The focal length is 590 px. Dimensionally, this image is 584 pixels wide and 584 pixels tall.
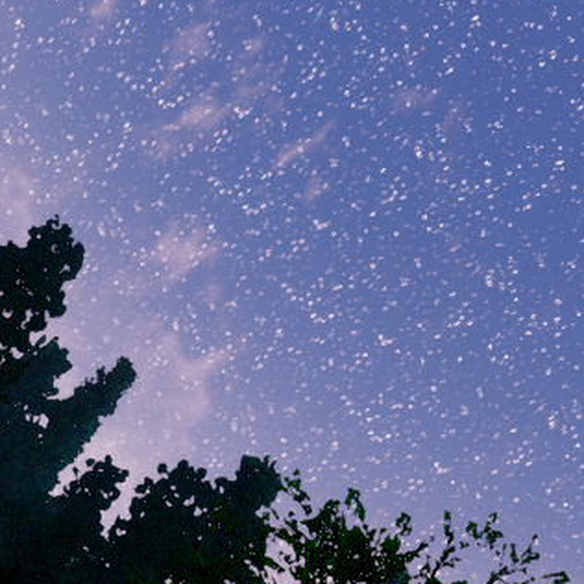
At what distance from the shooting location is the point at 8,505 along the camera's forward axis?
229 ft

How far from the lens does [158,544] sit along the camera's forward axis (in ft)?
239

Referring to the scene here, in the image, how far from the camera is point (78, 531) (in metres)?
71.3

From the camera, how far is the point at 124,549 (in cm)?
7151

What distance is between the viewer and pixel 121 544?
71.8 meters

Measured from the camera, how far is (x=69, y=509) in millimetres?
71404

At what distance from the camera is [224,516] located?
58.2ft
